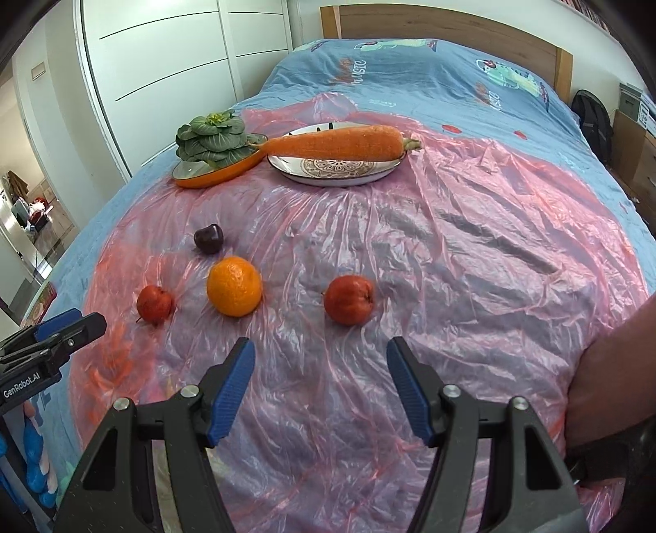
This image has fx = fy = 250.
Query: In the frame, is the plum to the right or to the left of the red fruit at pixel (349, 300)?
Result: Left
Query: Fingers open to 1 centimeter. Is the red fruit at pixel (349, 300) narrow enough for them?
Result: No
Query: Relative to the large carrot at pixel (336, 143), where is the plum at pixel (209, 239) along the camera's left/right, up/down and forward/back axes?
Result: 12.6 centimeters to the left; 12.9 centimeters down; 6.0 centimeters back
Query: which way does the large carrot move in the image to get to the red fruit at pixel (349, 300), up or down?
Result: Down
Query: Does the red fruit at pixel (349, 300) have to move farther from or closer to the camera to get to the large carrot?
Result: Farther
